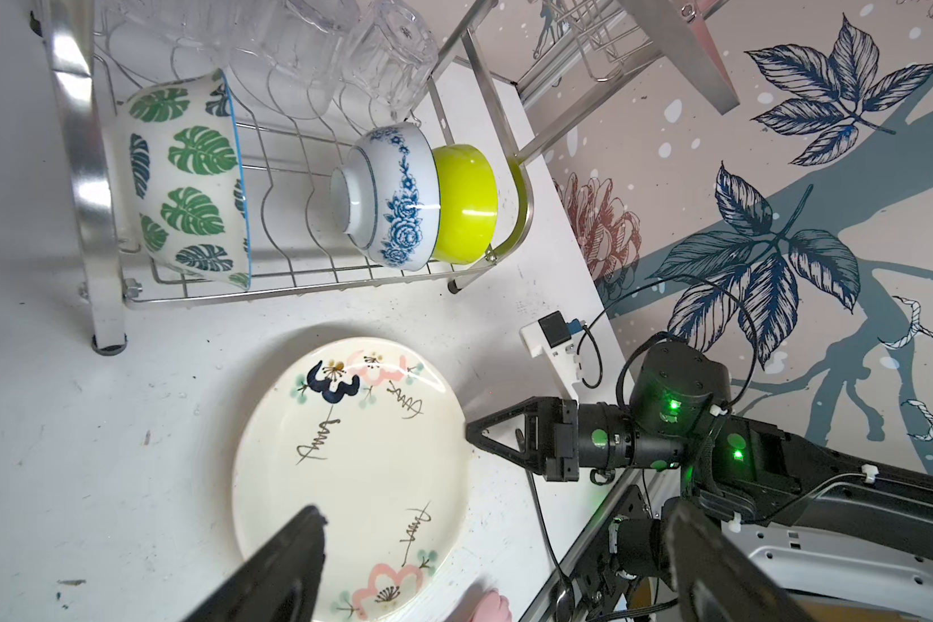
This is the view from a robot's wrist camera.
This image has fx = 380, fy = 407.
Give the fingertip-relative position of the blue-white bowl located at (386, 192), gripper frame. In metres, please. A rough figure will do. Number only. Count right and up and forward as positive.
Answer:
-0.08, +0.03, +0.22
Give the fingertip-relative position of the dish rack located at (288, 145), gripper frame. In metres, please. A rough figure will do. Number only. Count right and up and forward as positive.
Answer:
-0.20, +0.05, +0.35
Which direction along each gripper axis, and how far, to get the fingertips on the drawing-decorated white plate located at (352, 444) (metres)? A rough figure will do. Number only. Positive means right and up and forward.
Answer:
-0.11, -0.15, +0.17
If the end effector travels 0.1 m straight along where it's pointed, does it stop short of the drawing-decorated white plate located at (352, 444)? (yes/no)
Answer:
Yes.
